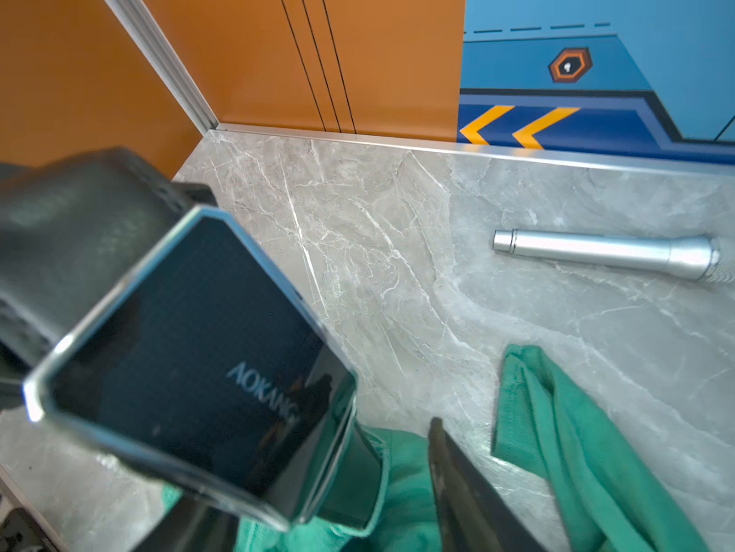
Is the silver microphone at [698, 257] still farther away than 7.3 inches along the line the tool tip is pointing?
Yes.
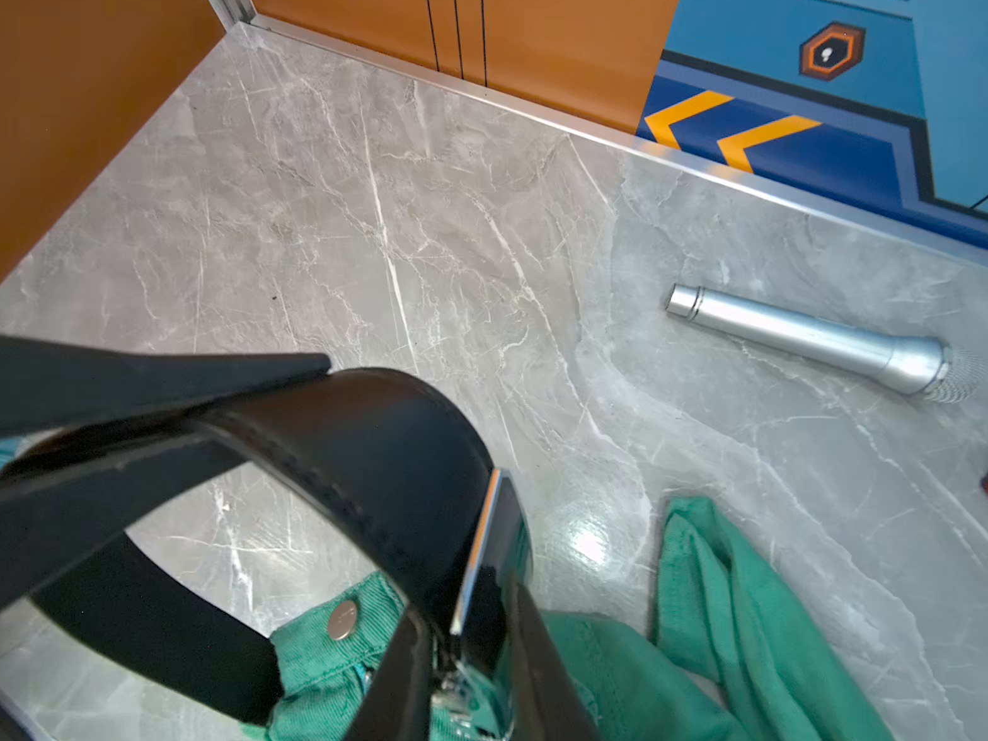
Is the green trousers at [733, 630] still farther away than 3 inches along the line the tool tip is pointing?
Yes.
